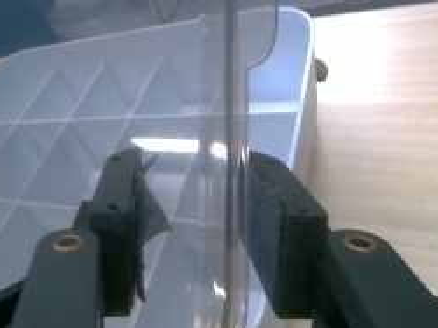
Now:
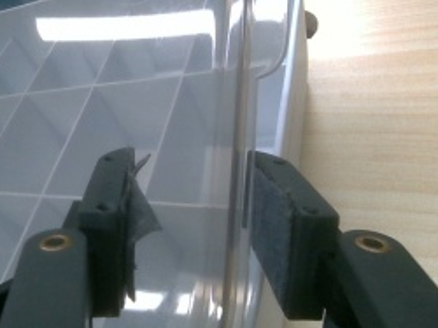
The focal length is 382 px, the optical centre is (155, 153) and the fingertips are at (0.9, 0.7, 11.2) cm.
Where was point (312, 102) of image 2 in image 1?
[320, 142]
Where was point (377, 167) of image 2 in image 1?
[372, 203]
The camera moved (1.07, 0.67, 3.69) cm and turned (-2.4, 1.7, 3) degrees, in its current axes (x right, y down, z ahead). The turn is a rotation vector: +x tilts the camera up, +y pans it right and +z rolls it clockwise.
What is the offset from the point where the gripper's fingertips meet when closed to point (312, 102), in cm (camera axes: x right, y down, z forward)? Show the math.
Same point in image 1: (320, 142)
Lens distortion: small
With the camera's turn undone = (320, 142) rotated by (2.4, -1.7, -3) degrees = (306, 118)
Parallax in y = 118 - 102 = 16 px
Pixels from centre = 118 - 153 = -35 px
Depth = (focal length * move down - pixels from centre * move ahead) / parallax = (382 * 0.67 - (-35) * 3.69) / 16 = (255.94 - (-129.15)) / 16 = 385.09 / 16 = 24.1 cm
Right of the camera = (x - centre x) * depth / focal length = (312 - 155) * 24.1 / 382 = 9.9 cm
Down from the camera = (y - centre y) * depth / focal length = (102 - 153) * 24.1 / 382 = -3.2 cm
From the fingertips = (right, down, depth) - fingertips = (9.9, -3.2, 24.1) - (0.9, 0.7, 11.2) = (9.0, -3.9, 12.9) cm
Would closing now pinch that exact spot? no
